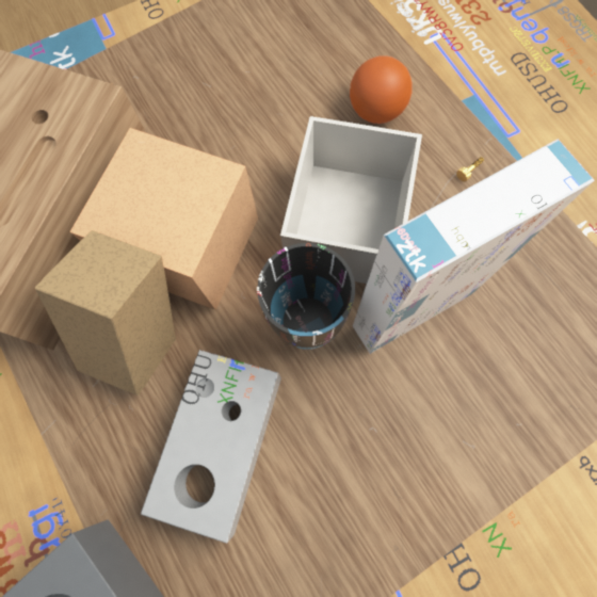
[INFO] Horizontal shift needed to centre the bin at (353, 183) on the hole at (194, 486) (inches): 7
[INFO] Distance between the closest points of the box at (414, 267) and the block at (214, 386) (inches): 2
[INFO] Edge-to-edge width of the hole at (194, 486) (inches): 1
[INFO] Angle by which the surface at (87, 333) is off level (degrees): 67
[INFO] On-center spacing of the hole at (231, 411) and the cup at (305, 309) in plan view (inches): 3
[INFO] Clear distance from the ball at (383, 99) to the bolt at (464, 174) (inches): 2
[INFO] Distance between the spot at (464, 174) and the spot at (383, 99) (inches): 3
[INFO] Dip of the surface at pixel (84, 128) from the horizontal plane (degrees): 0
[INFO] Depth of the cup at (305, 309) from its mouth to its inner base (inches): 3
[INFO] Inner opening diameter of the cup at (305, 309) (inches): 2
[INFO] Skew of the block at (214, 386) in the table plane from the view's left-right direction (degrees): 74
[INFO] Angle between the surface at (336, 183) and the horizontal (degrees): 0
